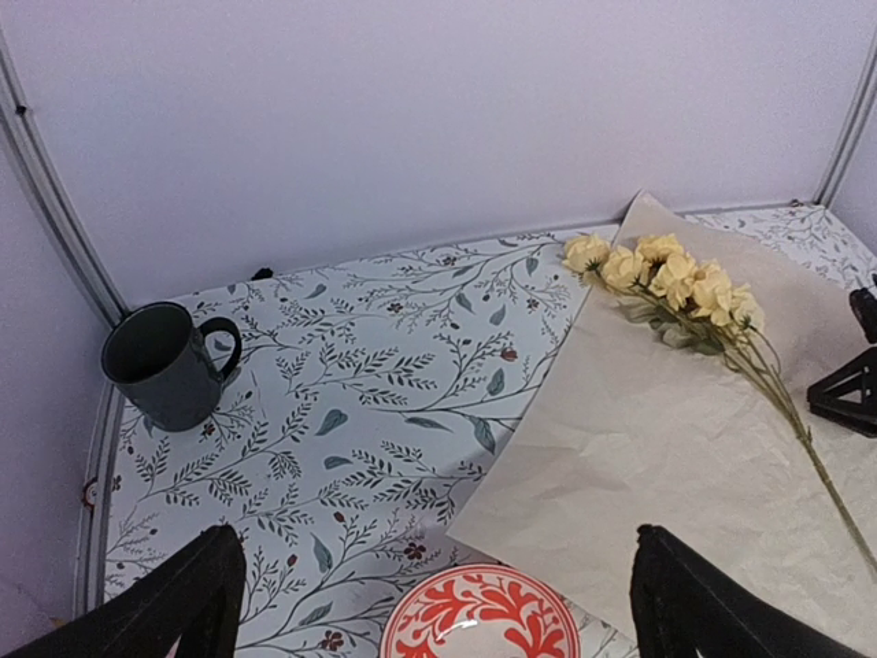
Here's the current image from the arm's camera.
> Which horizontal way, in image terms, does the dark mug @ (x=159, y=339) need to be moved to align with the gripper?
right
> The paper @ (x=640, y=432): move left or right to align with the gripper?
left
